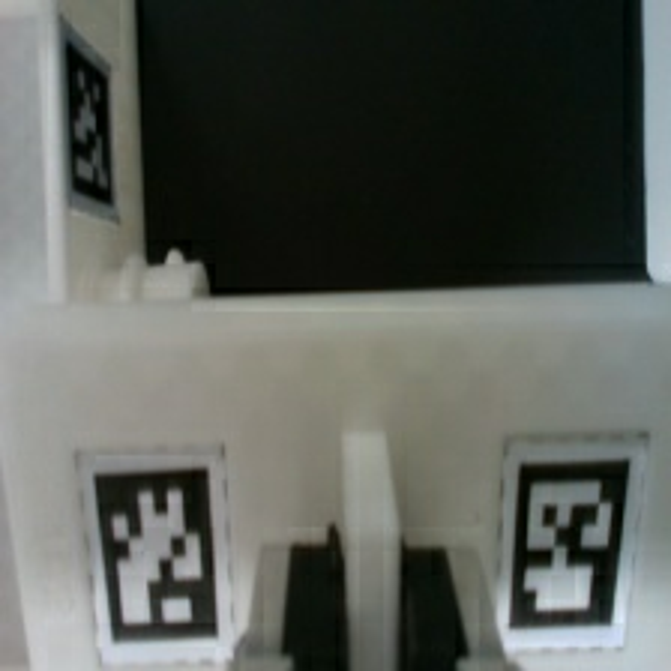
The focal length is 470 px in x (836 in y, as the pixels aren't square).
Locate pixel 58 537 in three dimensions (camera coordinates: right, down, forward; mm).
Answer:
(-47, 20, 80)

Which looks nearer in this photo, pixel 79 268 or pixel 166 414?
pixel 166 414

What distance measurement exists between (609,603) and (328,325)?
2.25 inches

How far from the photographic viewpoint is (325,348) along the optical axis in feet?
0.248

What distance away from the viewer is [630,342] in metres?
0.077

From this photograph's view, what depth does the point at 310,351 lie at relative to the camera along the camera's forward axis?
0.076 metres

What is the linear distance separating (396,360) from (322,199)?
8.0cm

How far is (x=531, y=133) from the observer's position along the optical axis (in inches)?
5.92

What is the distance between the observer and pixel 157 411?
7.7 cm

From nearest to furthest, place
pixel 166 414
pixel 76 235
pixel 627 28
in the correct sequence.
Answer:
pixel 166 414 → pixel 76 235 → pixel 627 28

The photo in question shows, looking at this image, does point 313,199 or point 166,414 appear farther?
point 313,199

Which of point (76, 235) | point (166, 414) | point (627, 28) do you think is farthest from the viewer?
point (627, 28)

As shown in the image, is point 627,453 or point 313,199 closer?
point 627,453

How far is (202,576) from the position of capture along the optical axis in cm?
8.1

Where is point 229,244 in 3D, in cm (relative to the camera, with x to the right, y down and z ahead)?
(-3.5, -1.5, 15.0)

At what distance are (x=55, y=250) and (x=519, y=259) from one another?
12.9cm

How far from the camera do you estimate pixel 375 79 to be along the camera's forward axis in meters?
0.150

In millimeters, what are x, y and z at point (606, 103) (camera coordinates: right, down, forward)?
(84, -40, 150)

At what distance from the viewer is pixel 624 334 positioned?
77 mm

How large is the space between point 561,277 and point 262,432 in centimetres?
11.4

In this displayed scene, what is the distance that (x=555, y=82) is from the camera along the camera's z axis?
0.492 feet

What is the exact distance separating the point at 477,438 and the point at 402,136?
0.278 ft

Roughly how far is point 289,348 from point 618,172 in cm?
12.6
